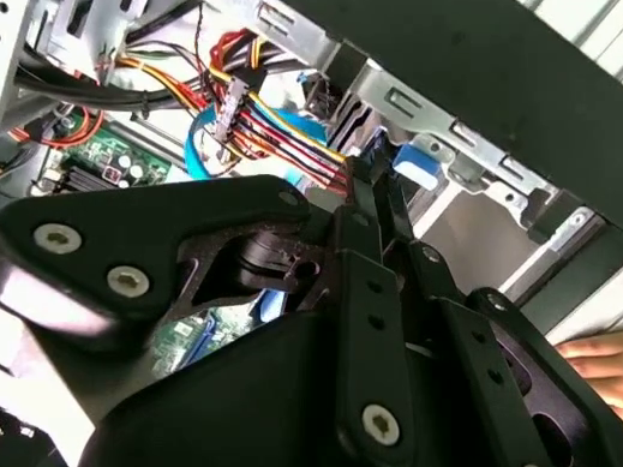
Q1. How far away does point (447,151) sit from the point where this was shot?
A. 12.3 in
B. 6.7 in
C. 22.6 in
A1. B

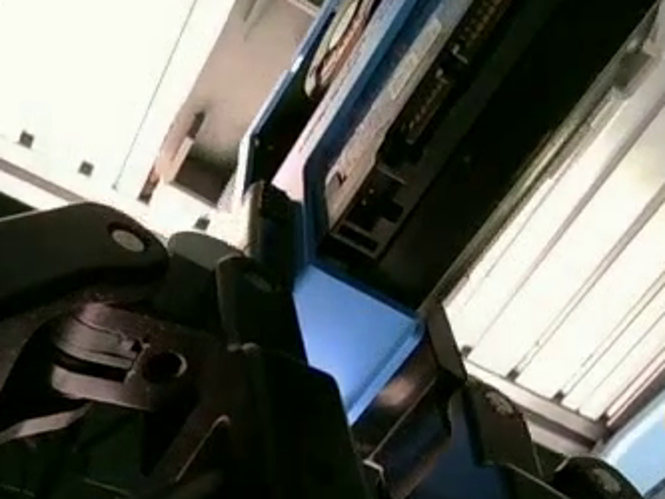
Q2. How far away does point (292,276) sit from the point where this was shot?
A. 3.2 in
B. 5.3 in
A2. B

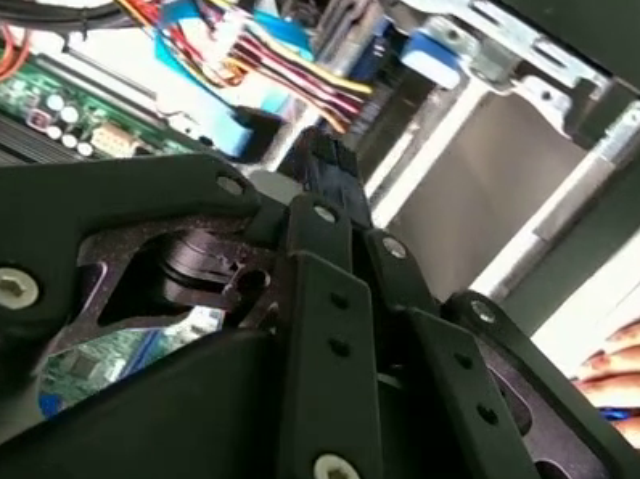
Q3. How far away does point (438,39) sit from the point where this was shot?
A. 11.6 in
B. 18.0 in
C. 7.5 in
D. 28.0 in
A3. C

